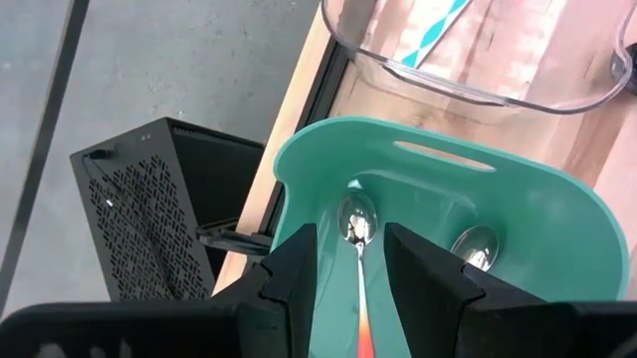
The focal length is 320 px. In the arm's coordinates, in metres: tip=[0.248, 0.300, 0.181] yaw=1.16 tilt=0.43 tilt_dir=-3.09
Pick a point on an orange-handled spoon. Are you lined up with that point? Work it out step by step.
Orange-handled spoon: at (358, 234)
Going straight down, the gripper lands at: (375, 211)
Offset right in the image ~ -0.014 m
Offset up in the image ~ -0.019 m
Image right, in the arm's axes = (cos(yaw), sin(yaw)) = (cos(1.16), sin(1.16)) = (0.399, 0.917)
Image up, in the arm's axes = (-sin(yaw), cos(yaw)) = (-0.917, 0.399)
Move = offset right * image right + offset up * image up = -0.014 * (0.399, 0.917) + (-0.019) * (-0.917, 0.399) = (0.012, -0.020) m
Target = tip + move = (0.248, 0.300) + (0.012, -0.020) = (0.260, 0.280) m
Distance to move = sqrt(0.012**2 + (-0.020)**2) = 0.023 m
Lined up (within 0.02 m)? 0.023 >= 0.02, so no
